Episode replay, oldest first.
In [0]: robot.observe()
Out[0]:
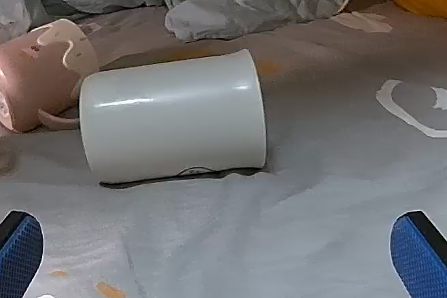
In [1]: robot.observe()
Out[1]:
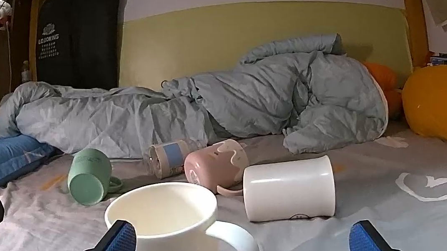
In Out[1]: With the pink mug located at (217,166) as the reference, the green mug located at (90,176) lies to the left in the picture.
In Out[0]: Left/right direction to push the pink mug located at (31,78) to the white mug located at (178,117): right.
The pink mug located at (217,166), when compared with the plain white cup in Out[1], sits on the left.
